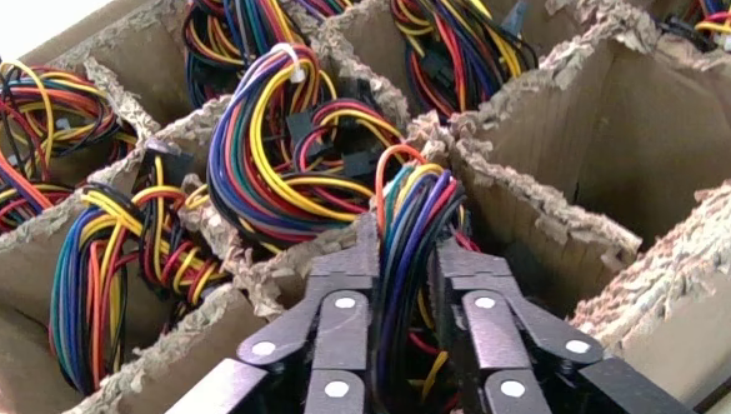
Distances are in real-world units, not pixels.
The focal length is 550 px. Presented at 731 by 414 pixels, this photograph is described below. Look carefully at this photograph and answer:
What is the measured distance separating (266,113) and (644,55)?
15.1 centimetres

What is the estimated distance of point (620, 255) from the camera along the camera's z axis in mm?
173

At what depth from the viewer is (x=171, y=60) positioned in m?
0.292

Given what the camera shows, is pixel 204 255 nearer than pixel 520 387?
No

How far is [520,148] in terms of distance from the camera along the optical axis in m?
0.229

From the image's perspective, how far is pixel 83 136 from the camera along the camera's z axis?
0.262 metres

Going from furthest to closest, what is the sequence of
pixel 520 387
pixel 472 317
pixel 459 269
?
pixel 459 269 → pixel 472 317 → pixel 520 387

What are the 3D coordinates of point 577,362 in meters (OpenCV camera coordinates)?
(0.037, 0.027, 0.093)

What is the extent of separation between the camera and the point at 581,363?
3.63 inches

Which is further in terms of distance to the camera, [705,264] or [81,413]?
[81,413]

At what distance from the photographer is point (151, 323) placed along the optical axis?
0.223 m

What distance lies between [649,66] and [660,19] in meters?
0.023

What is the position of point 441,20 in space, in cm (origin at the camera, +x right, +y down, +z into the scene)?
(2.9, -7.0, 20.7)

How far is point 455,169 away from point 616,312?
8.6cm

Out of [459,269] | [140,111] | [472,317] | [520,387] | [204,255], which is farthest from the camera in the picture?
[140,111]

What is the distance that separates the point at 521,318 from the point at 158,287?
0.504 feet

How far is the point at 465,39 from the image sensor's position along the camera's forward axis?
0.203 metres

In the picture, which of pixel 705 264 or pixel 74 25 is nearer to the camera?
pixel 705 264

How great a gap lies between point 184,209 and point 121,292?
3.8 centimetres

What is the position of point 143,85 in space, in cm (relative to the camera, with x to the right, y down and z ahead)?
(-11.8, -6.4, 29.1)

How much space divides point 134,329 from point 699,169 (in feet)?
0.794

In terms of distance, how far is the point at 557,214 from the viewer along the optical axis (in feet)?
0.601

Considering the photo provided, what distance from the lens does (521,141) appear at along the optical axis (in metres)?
0.227
